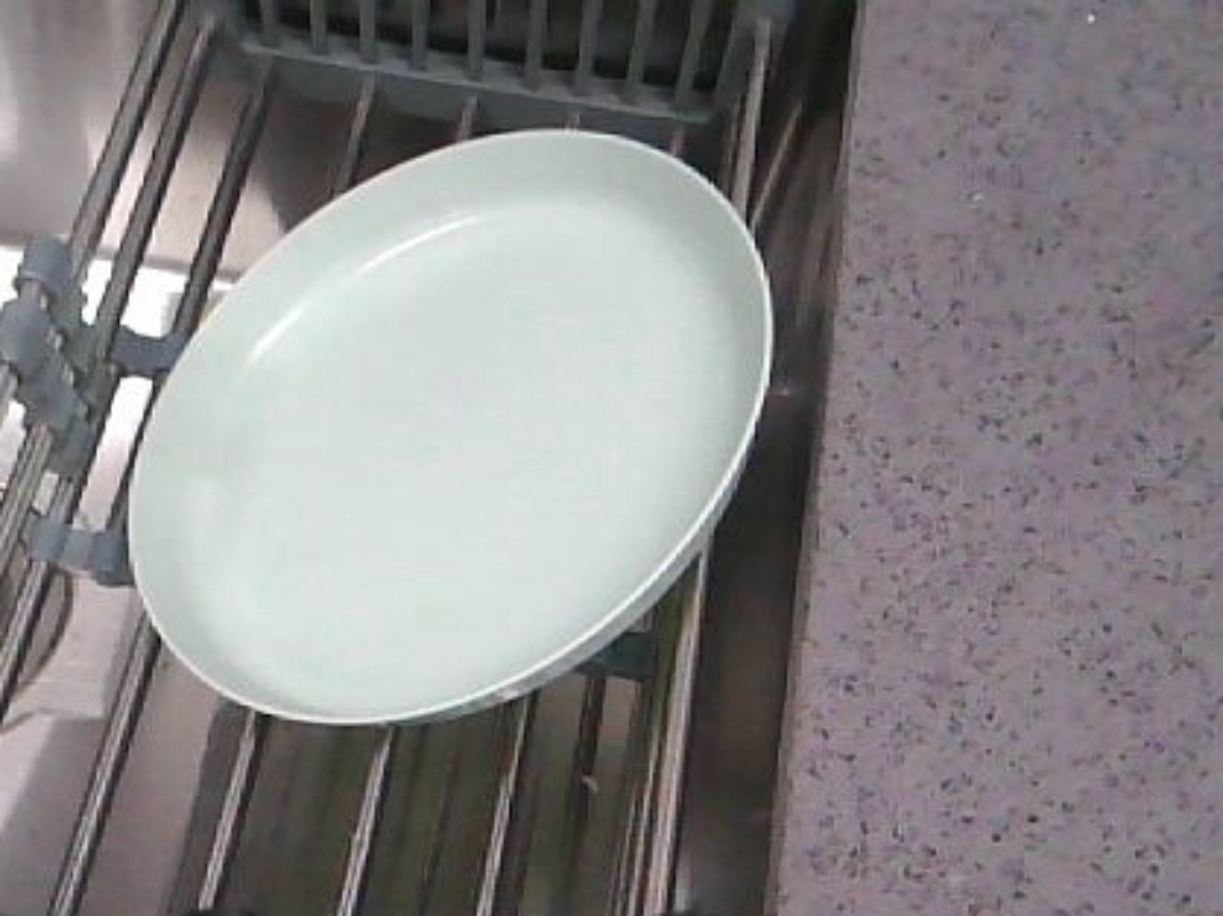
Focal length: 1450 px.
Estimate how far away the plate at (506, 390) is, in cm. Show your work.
Real size ≈ 18.1 cm
Endpoints: (175, 656), (730, 211)
Size in the image = √((730 − 175)² + (656 − 211)²) = 711 px
Distance from the camera = focal length × real size / size in the image = 1450 × 18.1 / 711 = 36.9 cm
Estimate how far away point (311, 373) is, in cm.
42.7
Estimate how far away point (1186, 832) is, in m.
0.302
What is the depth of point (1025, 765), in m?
0.309
